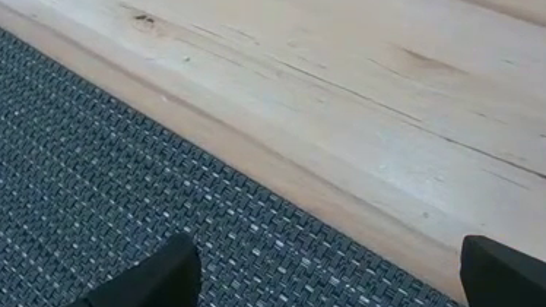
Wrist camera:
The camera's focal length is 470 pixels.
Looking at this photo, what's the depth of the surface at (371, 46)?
About 16.4 centimeters
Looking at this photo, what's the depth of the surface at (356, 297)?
About 13.4 centimeters
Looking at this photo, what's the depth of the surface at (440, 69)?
About 15.2 centimeters
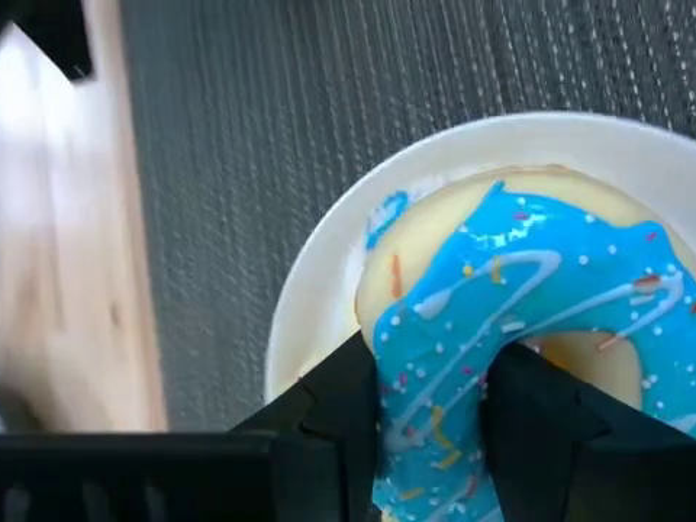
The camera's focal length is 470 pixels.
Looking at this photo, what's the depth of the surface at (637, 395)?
About 8.3 centimeters
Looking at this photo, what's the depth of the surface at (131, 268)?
About 27.3 centimeters
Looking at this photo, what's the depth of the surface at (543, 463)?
About 6.4 centimeters
